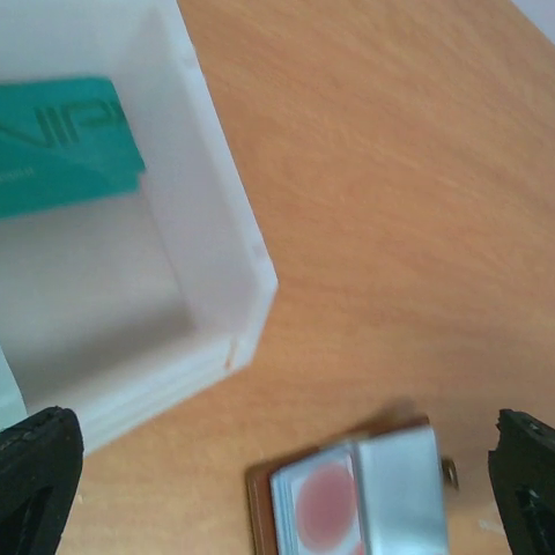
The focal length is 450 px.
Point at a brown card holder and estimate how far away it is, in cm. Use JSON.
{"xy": [399, 416], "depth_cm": 35.5}
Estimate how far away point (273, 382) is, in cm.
29.0
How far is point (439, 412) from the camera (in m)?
0.385
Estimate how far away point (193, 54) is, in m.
0.198
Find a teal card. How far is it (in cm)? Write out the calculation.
Pixel: (12, 149)
Edge pixels: (16, 83), (40, 209)
Span in the image = sqrt((40 - 16)^2 + (209 - 83)^2) = 128 px
Physical span: about 6.0 cm
Depth = focal length * physical span / span in the image = 450 * 6.0 / 128 = 21.1 cm
